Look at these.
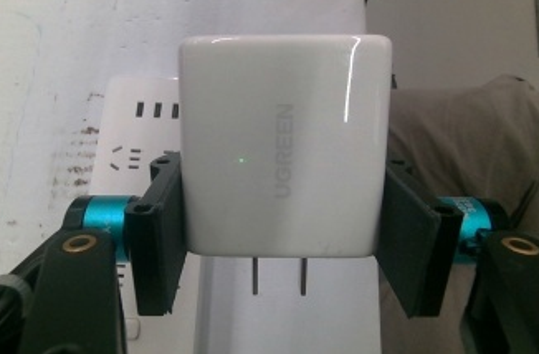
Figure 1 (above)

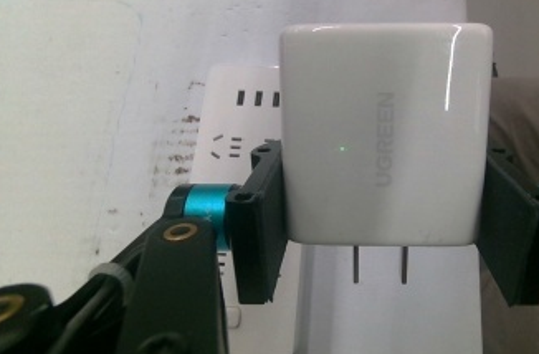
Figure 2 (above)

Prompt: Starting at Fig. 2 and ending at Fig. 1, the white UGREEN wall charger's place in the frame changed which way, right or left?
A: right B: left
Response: B

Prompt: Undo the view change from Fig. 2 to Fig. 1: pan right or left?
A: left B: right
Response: A

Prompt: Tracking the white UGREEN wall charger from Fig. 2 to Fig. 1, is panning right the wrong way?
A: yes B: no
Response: A

